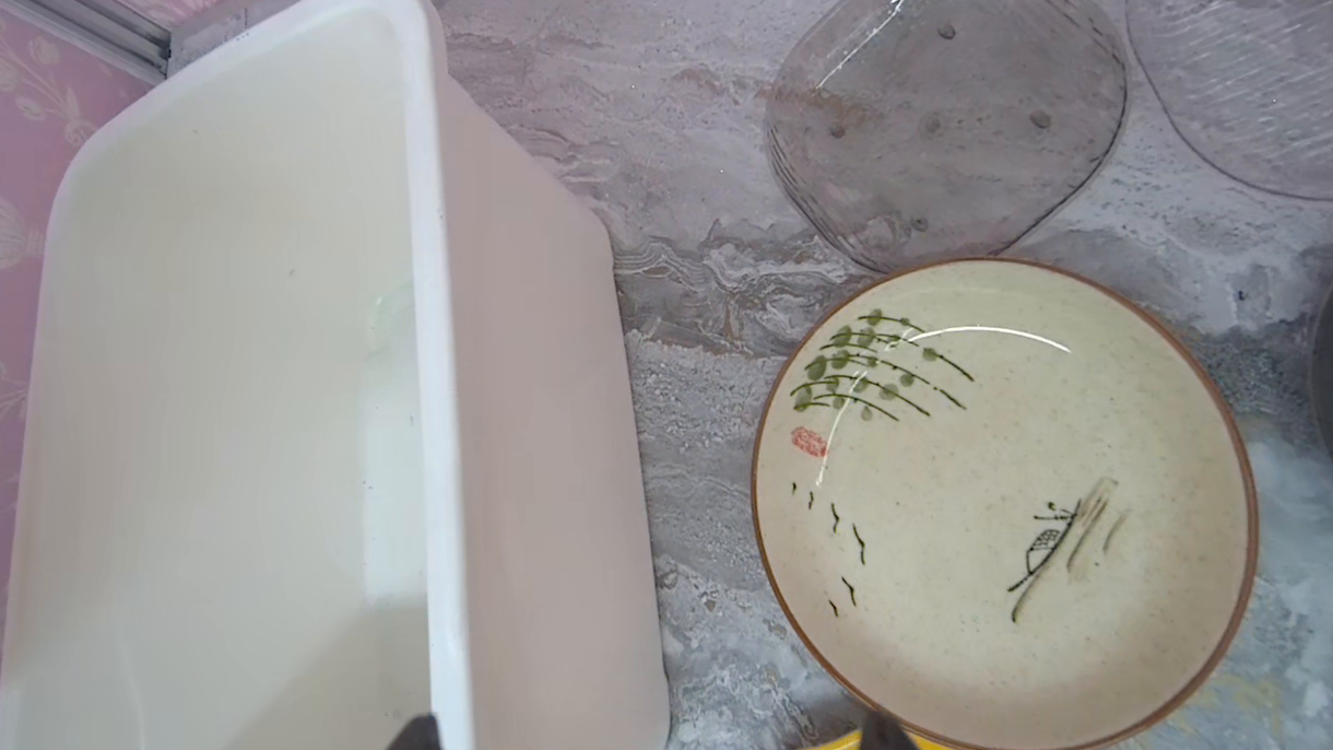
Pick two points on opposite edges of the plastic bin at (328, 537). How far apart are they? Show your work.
True span ≈ 26.8 cm
Opposite edges: (20, 491), (640, 491)
Apparent span = 640 − 20 = 620 px
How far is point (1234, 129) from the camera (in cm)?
30.1
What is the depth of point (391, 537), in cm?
43.8
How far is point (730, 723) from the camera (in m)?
0.343
